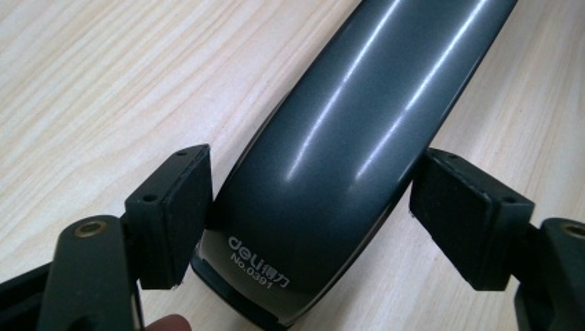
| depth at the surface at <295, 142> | 8.4 cm |
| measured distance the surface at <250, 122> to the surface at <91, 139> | 7.5 cm |
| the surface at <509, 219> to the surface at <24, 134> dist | 19.0 cm |
